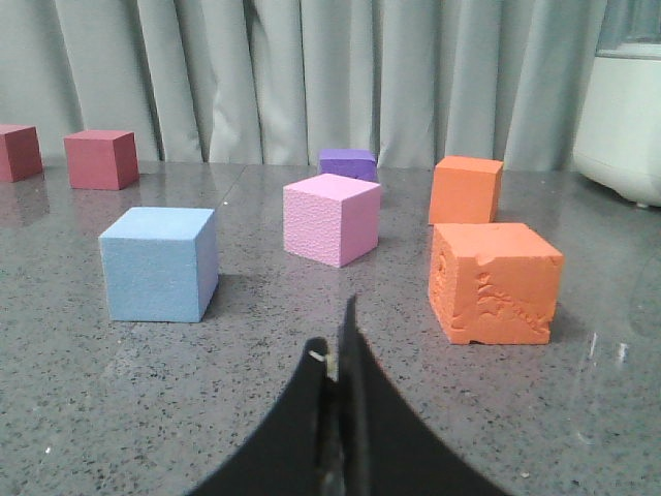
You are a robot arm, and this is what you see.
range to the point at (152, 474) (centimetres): 21.9
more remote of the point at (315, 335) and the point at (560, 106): point at (560, 106)
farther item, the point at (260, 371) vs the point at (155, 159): point at (155, 159)
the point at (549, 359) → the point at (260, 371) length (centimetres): 17.1
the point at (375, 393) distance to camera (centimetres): 8.7
